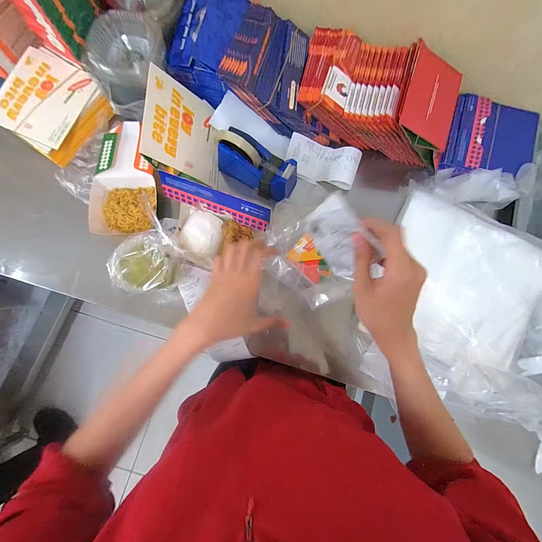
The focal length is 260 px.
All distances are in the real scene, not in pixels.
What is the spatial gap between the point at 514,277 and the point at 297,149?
1.600 feet

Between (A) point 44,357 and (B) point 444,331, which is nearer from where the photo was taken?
(B) point 444,331

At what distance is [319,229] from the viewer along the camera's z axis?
29.6 cm

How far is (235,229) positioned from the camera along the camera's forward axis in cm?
48.4

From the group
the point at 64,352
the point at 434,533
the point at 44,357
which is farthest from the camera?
the point at 64,352

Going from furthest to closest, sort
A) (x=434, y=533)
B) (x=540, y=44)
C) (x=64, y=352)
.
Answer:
(x=64, y=352) → (x=540, y=44) → (x=434, y=533)

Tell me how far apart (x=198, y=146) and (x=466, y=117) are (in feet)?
1.854

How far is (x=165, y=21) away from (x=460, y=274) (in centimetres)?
74.4

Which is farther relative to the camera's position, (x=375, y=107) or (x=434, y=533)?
(x=375, y=107)

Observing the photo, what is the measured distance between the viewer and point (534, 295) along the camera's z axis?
0.479 metres

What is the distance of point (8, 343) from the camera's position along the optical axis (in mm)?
1089

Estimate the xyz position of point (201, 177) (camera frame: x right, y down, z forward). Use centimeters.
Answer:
(-13.7, -18.7, 51.1)

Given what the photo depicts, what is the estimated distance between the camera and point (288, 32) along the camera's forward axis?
18.98 inches

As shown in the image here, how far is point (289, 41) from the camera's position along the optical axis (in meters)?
0.483

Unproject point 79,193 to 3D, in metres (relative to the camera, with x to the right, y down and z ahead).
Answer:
(-0.386, -0.155, 0.516)

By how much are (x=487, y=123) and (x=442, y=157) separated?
0.406ft

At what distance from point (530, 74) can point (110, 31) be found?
2.583ft

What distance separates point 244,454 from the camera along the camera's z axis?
0.216 m

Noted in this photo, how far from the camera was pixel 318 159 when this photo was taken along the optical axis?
1.783 ft

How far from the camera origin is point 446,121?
0.493m

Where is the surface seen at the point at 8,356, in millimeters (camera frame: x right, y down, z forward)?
(-1122, 367, 1099)

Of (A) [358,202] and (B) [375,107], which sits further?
(A) [358,202]

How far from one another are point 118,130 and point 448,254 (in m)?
0.701
